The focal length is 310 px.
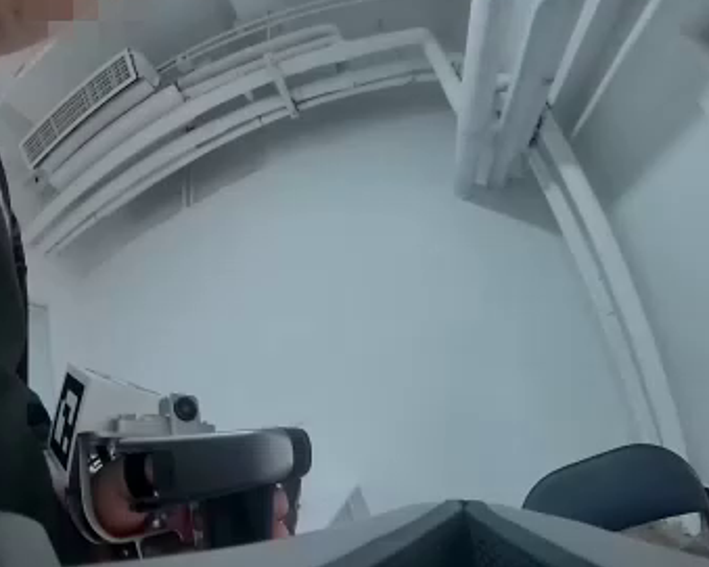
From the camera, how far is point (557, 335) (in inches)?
54.15

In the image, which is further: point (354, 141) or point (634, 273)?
point (354, 141)

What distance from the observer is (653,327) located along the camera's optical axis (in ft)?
3.26

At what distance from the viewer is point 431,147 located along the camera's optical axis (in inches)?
73.14

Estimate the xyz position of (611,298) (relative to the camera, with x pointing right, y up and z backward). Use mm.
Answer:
(1049, -18, -1028)

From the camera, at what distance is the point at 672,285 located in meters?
0.84

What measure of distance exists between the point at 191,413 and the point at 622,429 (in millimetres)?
1875

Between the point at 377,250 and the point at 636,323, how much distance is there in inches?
51.38

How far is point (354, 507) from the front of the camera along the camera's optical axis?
4.347ft

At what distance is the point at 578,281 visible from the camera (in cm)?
142.7

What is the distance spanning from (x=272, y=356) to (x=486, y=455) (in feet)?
3.99

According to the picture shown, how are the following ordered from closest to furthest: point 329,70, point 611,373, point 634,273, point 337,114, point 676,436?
point 676,436 < point 634,273 < point 611,373 < point 329,70 < point 337,114

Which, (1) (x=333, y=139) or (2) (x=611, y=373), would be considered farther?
(1) (x=333, y=139)

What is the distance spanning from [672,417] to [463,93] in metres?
1.57

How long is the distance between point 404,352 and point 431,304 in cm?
28.2

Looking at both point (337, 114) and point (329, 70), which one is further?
point (337, 114)

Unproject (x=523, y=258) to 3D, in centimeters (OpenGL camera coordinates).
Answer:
(88.2, 16.5, -153.8)

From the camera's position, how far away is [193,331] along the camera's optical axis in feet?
6.17

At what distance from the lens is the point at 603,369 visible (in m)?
1.26

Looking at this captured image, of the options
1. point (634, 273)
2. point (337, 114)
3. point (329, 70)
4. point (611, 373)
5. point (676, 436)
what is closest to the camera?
point (676, 436)

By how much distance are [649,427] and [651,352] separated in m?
0.38

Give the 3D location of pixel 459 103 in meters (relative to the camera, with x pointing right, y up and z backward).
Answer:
(0.407, 0.822, -1.321)

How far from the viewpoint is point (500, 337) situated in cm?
144.8
